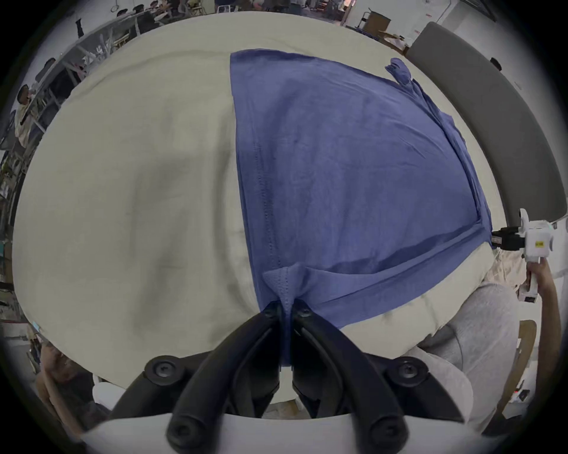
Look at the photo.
distance camera to the spot at 353,94: 0.187 metres
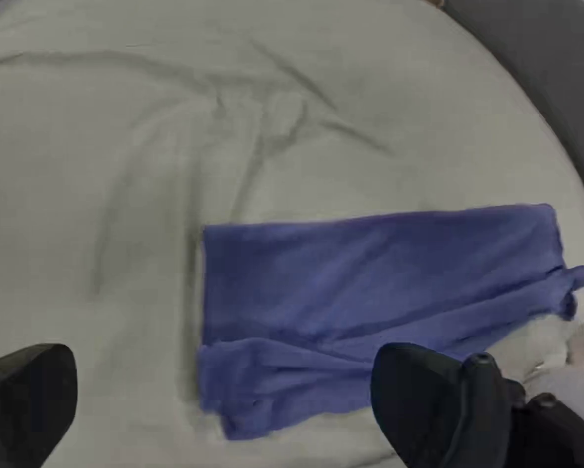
distance camera to the spot at 210,68: 0.329 metres
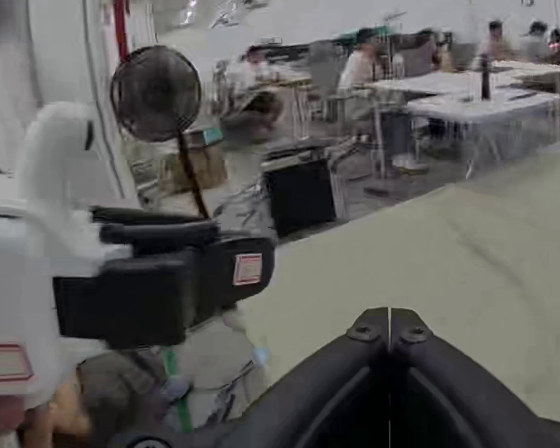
distance camera to the spot at 348,312: 0.701 metres
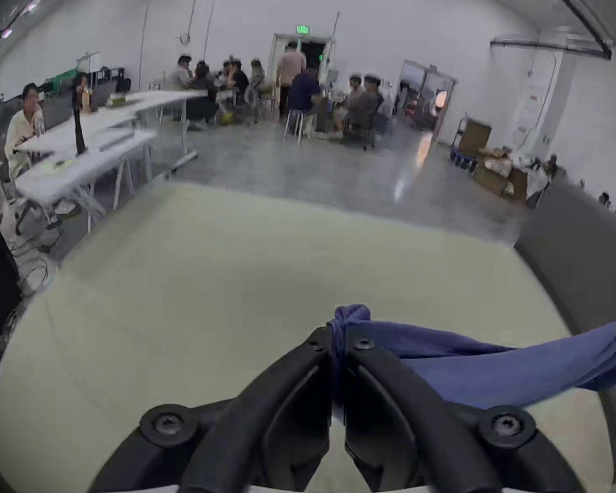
distance camera to the spot at 331,182: 2.362 metres
